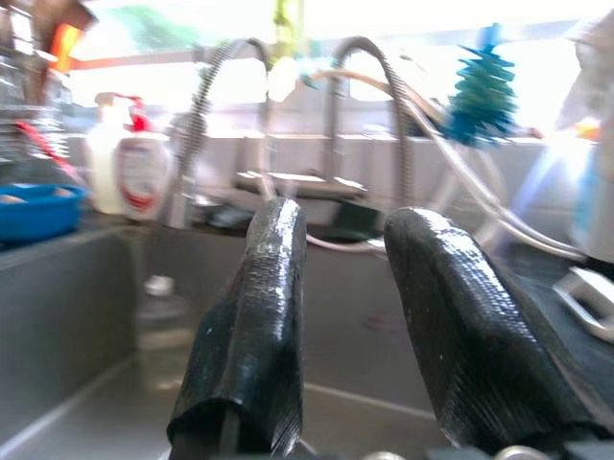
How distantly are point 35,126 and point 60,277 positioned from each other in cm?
29.5

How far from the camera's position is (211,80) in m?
0.384

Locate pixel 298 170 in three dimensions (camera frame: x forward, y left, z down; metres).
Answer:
(0.544, 0.011, -0.073)

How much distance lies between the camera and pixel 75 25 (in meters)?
0.619

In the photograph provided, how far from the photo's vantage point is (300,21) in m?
0.499

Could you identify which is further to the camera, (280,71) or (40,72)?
(40,72)

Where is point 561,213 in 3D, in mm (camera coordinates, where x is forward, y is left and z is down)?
(406, -272, -8)

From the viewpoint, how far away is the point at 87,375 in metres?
0.539

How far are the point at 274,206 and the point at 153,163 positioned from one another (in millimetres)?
541

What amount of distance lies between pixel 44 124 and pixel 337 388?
642mm

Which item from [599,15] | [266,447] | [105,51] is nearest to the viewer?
[266,447]

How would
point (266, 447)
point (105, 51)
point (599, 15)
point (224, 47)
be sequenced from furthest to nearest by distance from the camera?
point (105, 51), point (224, 47), point (599, 15), point (266, 447)

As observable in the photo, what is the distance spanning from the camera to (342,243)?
0.478m

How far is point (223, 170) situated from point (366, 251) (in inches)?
10.74

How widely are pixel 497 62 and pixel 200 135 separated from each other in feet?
0.906

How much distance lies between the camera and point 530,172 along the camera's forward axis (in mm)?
416

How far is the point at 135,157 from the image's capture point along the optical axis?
1.911 ft

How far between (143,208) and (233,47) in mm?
302

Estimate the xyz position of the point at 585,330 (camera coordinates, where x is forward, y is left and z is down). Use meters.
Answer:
(0.267, -0.197, 0.077)

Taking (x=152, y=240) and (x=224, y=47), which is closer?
(x=224, y=47)

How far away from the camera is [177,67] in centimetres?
62.7

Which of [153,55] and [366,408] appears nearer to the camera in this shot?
[366,408]

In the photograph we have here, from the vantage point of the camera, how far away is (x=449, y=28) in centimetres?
51.8
